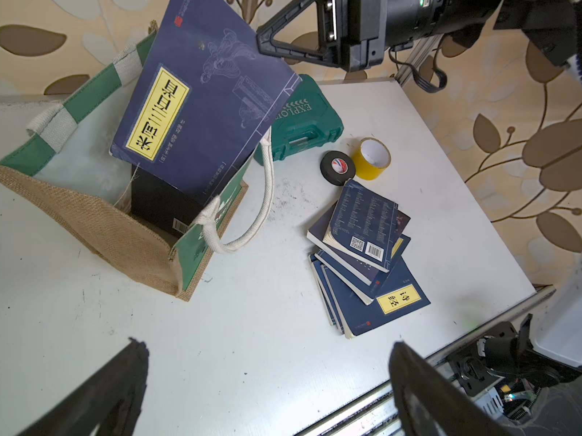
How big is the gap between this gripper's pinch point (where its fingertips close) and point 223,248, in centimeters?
19.8

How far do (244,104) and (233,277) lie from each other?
0.956 feet

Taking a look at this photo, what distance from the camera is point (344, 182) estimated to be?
0.599 meters

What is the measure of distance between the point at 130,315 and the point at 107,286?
0.063 meters

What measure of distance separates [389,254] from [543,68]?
1.870 ft

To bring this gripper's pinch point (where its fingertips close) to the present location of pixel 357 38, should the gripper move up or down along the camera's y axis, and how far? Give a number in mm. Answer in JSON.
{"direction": "up", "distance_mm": 202}

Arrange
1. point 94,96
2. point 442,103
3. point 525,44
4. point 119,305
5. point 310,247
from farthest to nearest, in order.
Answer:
point 442,103
point 525,44
point 310,247
point 119,305
point 94,96

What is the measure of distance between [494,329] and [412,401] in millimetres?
640

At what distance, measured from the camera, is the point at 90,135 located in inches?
10.68

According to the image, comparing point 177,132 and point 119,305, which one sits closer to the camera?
point 177,132

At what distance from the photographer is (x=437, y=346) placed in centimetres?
51.7

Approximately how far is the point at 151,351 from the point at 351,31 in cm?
47.0

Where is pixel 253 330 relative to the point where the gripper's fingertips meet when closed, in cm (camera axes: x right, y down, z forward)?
(-5.8, 13.3, 32.6)

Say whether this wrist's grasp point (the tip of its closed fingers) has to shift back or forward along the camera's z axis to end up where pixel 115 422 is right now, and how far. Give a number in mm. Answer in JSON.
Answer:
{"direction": "back", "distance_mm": 21}

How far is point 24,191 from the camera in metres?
0.207

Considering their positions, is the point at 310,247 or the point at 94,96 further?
the point at 310,247

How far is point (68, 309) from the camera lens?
1.146 feet

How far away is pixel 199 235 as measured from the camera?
27.1 cm

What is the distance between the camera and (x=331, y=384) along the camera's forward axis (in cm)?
42.6

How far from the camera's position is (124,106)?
0.303 metres

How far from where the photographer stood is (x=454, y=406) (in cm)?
6.9

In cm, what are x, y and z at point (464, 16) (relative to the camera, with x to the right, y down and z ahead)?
(14.6, -16.1, 22.2)

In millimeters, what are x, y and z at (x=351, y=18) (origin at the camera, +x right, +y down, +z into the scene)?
(53, -168, 225)

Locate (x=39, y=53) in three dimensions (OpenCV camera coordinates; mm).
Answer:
(-494, -303, 432)

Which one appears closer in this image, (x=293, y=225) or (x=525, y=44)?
(x=293, y=225)

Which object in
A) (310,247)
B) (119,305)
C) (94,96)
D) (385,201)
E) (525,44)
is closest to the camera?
(94,96)

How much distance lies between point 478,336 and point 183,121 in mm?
679
